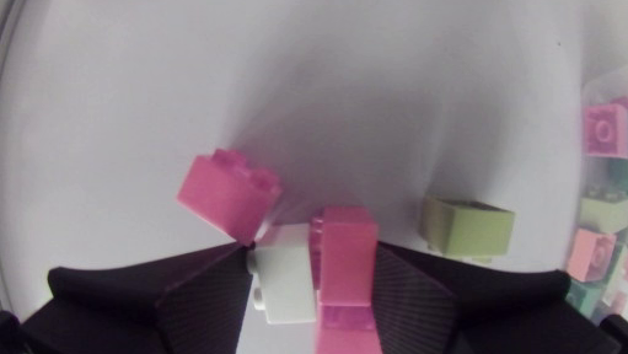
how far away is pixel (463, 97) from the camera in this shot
12.0 cm
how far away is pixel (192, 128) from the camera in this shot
12.1 cm
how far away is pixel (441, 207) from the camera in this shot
10.4 cm
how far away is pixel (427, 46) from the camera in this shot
11.7 cm
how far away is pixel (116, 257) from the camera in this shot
12.7 cm
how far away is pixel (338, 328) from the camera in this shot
9.7 cm
